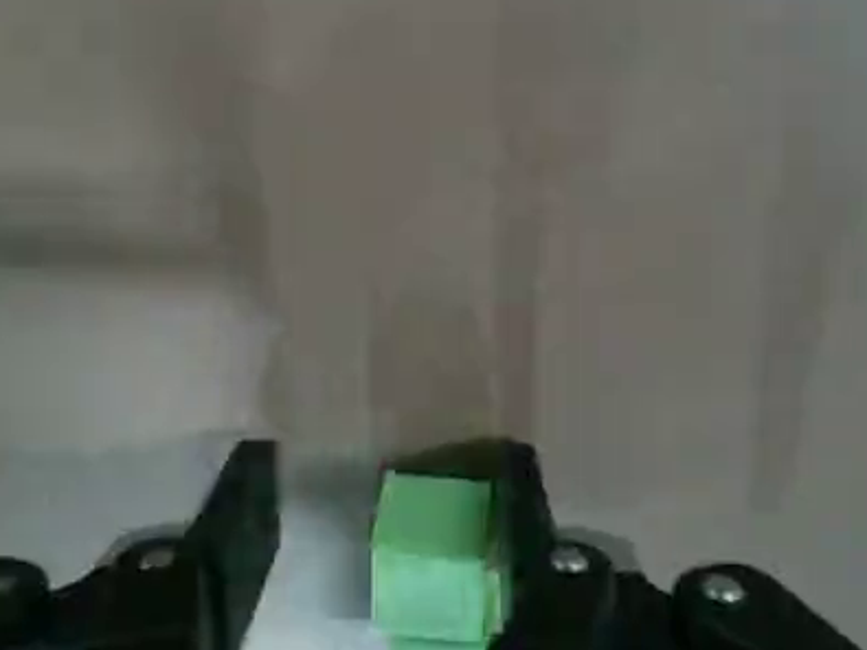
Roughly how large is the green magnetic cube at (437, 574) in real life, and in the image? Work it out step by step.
Real size ≈ 2.6 cm
Edges: (434, 640), (442, 480)
Size in the image = √((442 - 434)² + (640 - 480)²) = 160 px
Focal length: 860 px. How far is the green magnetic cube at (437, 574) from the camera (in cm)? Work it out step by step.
Depth = focal length · real size / size in the image = 860 · 2.6 / 160 = 14.0 cm
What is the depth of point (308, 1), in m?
0.130
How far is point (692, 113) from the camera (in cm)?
12.9
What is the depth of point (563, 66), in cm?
12.9
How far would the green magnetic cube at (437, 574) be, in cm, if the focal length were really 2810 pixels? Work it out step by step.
Depth = focal length · real size / size in the image = 2810 · 2.6 / 160 = 45.7 cm
